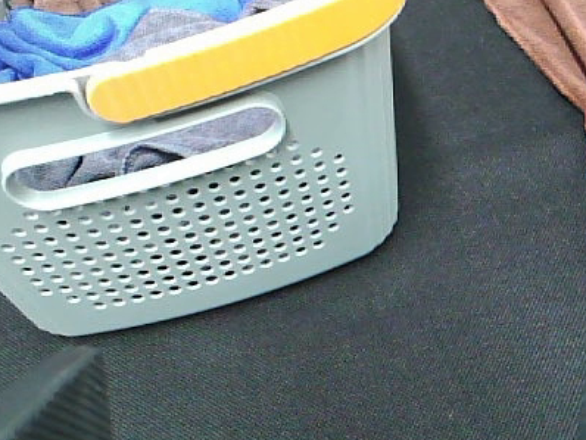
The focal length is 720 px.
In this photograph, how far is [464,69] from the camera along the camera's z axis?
0.529m

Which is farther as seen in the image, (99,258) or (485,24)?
(485,24)

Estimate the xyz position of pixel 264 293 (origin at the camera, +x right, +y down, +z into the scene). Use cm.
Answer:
(-1.7, 4.4, 43.7)

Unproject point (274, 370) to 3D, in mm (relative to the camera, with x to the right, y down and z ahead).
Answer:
(-10, 83, 404)

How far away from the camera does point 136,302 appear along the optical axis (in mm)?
410

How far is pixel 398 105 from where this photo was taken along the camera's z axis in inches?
20.43

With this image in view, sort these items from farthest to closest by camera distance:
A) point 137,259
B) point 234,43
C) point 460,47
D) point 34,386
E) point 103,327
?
point 460,47, point 103,327, point 137,259, point 234,43, point 34,386

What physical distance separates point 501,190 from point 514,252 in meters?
0.049

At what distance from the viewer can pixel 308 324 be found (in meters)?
0.418

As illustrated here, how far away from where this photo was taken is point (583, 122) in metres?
0.475

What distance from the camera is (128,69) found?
11.07 inches

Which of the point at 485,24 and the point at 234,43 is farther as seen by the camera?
the point at 485,24

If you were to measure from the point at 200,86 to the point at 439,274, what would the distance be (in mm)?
199

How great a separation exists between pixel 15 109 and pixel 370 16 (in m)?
0.148

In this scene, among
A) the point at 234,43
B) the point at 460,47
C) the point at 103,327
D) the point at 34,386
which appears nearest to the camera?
the point at 34,386

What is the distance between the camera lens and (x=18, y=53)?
48.9 centimetres

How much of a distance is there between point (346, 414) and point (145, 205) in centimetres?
14.9

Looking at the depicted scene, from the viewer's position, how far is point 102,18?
493 mm

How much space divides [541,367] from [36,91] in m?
0.275

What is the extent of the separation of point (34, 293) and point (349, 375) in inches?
6.83

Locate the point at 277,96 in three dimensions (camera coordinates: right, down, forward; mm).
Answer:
(-7, -54, 314)

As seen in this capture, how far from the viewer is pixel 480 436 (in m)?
0.359

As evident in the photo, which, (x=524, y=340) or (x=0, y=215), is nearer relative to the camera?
(x=0, y=215)
